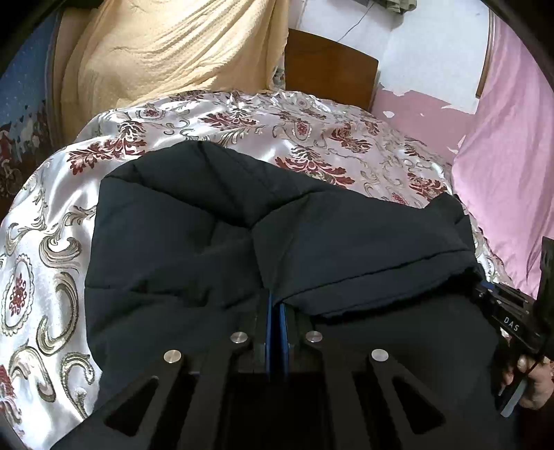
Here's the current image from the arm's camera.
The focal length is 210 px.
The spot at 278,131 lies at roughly 42 cm from the camera.
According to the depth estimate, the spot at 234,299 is 13 cm from the camera.
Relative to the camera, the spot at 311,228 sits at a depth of 15 cm.
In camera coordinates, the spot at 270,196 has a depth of 17 cm.
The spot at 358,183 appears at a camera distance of 39 cm.
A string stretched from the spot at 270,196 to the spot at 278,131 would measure 32 cm.
